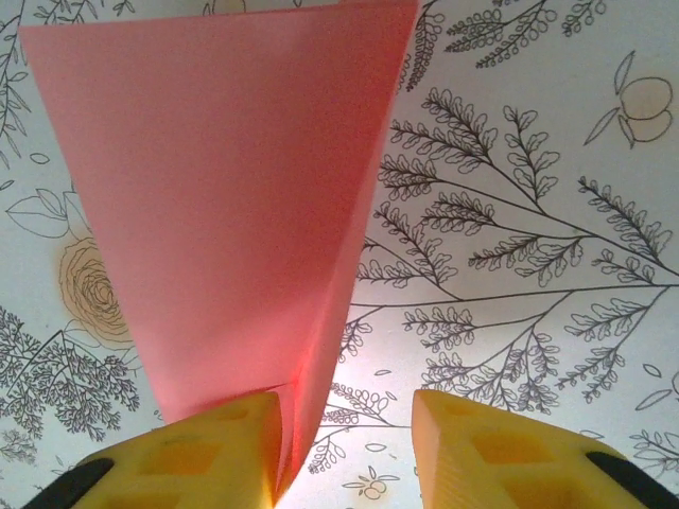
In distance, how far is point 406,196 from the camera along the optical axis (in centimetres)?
10.6

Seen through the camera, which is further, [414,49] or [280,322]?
[280,322]

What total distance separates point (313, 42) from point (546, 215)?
0.226 feet

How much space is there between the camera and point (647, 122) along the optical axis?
0.291 ft

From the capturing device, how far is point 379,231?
0.111 metres

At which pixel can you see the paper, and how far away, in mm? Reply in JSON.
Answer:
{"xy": [224, 203], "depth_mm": 113}

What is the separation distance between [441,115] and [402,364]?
6.9 cm

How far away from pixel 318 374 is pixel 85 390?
3.87 inches

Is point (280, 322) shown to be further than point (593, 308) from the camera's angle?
Yes

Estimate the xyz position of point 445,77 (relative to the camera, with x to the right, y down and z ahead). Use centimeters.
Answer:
(2.4, -4.1, 9.6)

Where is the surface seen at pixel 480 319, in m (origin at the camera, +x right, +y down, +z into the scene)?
(0.037, 0.018, 0.110)

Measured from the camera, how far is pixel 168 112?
4.24 inches

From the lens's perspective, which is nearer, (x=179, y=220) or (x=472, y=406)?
(x=472, y=406)

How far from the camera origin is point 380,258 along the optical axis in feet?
0.370

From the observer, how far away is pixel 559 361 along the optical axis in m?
0.108

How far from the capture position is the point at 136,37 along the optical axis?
0.106 meters

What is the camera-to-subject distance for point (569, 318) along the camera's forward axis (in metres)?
0.104
